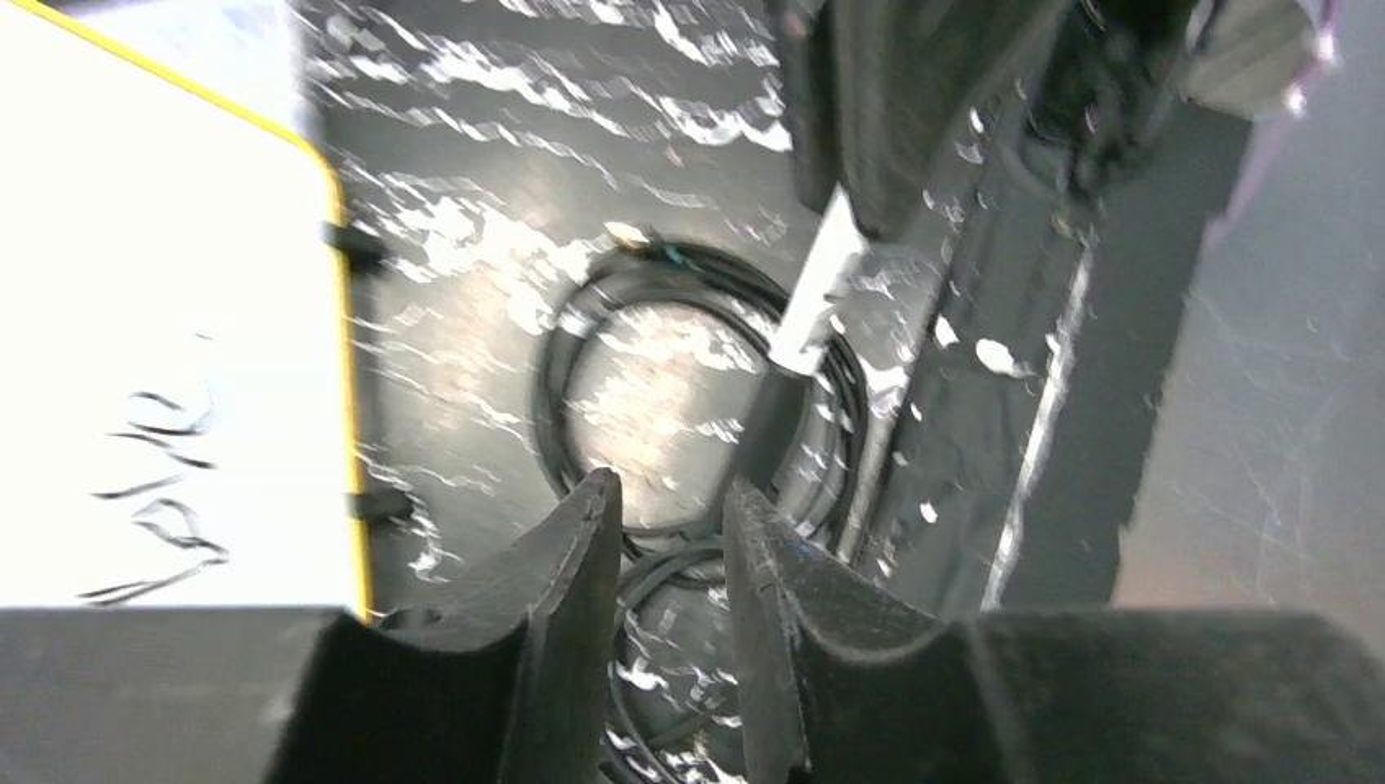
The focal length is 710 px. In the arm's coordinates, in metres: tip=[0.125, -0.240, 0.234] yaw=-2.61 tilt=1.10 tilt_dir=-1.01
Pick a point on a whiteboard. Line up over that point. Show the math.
Whiteboard: pixel (180, 474)
Spot straight below the gripper: (700, 527)
Offset right in the image ≈ -0.207 m
Offset up in the image ≈ 0.016 m
Image right, in the arm's axes = (cos(yaw), sin(yaw)) = (cos(-2.61), sin(-2.61)) = (-0.862, -0.507)
Image up, in the arm's axes = (-sin(yaw), cos(yaw)) = (0.507, -0.862)
Move = offset right × image right + offset up × image up = -0.207 × (-0.862, -0.507) + 0.016 × (0.507, -0.862) = (0.187, 0.091) m
New position = tip + move = (0.125, -0.240) + (0.187, 0.091) = (0.312, -0.149) m
Distance to move = √(0.187² + 0.091²) = 0.208 m
Already lined up (within 0.02 m)? 0.208 ≥ 0.02, so no
